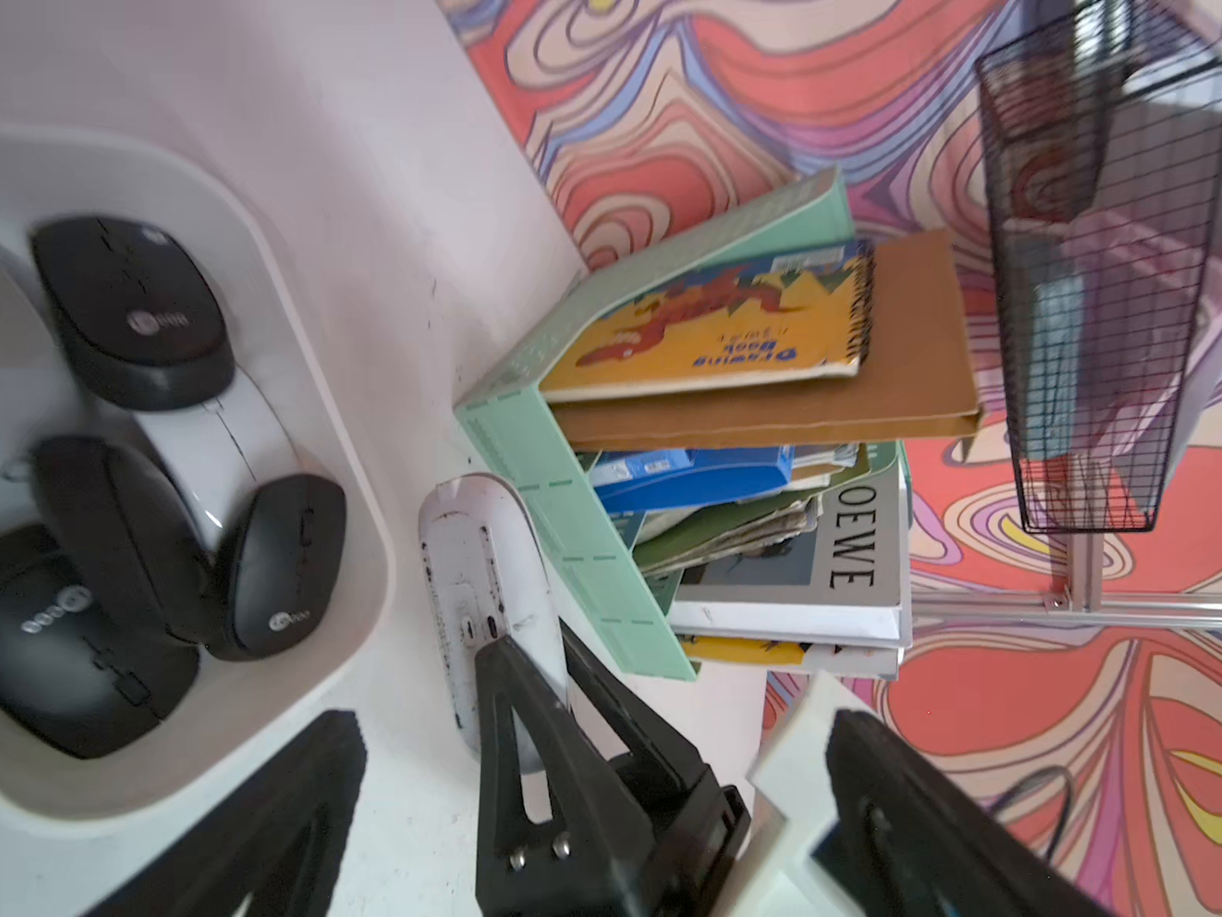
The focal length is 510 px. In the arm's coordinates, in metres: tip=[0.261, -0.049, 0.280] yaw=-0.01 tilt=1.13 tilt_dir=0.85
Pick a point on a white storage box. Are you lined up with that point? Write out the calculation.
White storage box: at (6, 179)
Where the gripper would land if lowered straight down: (164, 667)
Error right in the picture ≈ -0.090 m
Error up in the picture ≈ 0.185 m
Picture right, in the arm's axes = (cos(yaw), sin(yaw)) = (cos(-0.01), sin(-0.01)) = (1.000, -0.010)
Picture up, in the arm's axes = (-sin(yaw), cos(yaw)) = (0.010, 1.000)
Move = error right × picture right + error up × picture up = -0.090 × (1.000, -0.010) + 0.185 × (0.010, 1.000) = (-0.088, 0.186) m
Target = tip + move = (0.261, -0.049) + (-0.088, 0.186) = (0.173, 0.137) m
Distance to move = √((-0.088)² + 0.186²) = 0.206 m
Lined up (within 0.02 m)? 0.206 ≥ 0.02, so no
